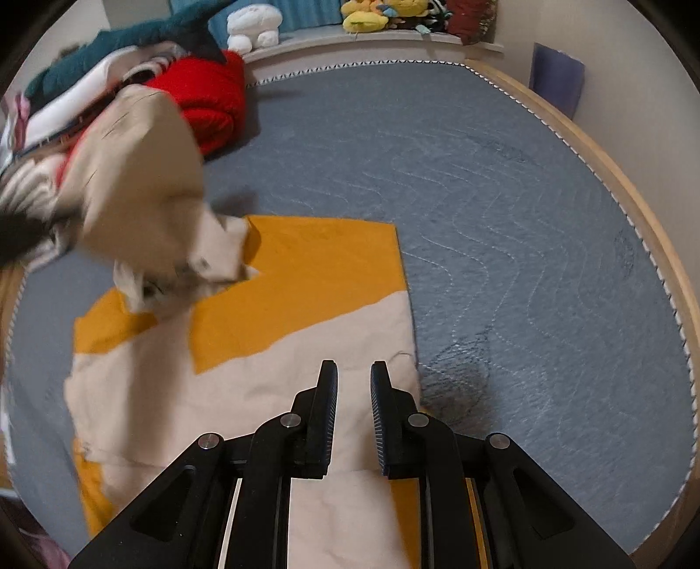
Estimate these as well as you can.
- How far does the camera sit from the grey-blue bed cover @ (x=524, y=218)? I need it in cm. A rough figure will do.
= 34
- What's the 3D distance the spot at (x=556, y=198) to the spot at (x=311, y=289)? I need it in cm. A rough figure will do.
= 45
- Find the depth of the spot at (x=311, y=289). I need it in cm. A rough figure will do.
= 30
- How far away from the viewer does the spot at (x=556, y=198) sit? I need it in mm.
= 355
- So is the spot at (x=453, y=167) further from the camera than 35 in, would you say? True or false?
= false
